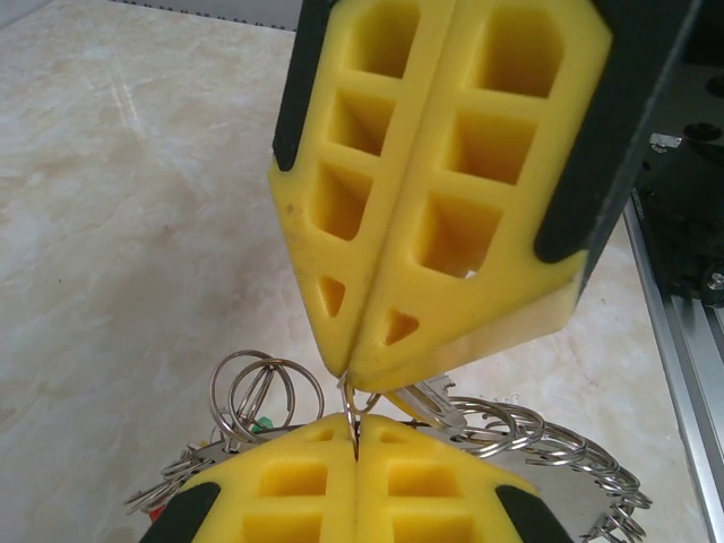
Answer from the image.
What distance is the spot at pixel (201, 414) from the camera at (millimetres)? About 247 millimetres.
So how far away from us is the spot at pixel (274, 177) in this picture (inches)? About 3.0 inches.
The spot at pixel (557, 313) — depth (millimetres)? About 61 millimetres.
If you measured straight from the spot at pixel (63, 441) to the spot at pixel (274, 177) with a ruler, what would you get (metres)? About 0.235 metres.
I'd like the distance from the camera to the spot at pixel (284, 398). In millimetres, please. About 257 millimetres.
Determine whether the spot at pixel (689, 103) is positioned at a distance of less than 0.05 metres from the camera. No.
